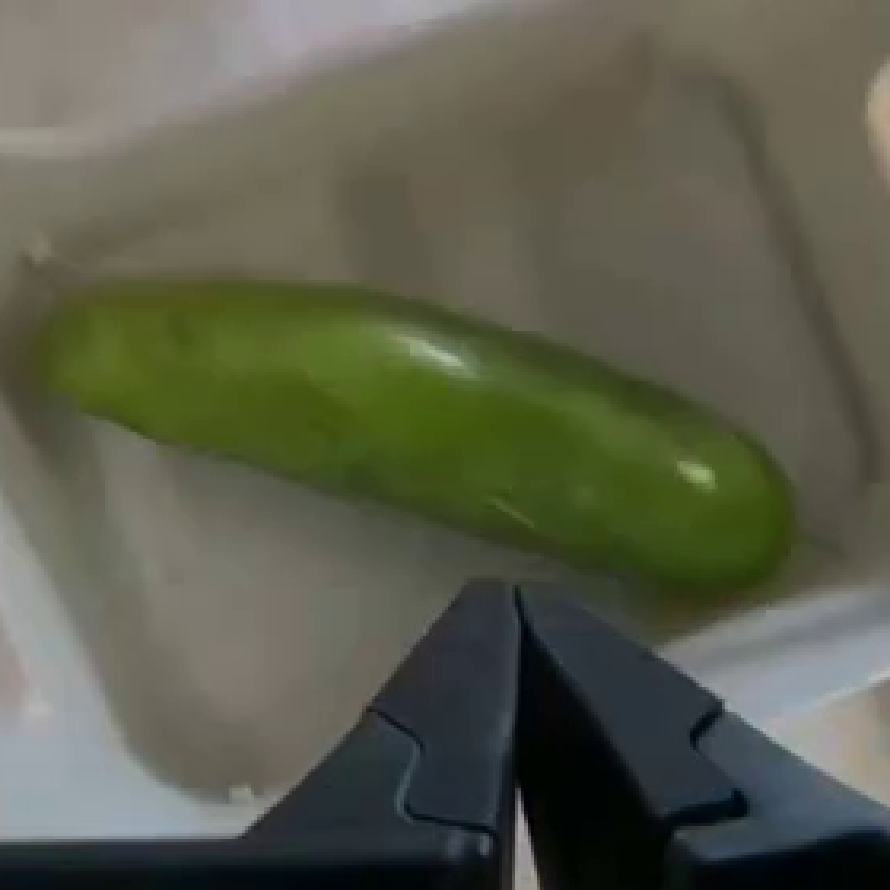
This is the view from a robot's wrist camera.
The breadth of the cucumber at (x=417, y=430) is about four centimetres.
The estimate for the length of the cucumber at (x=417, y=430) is sixteen centimetres.
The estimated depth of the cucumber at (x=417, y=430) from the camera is twenty centimetres.
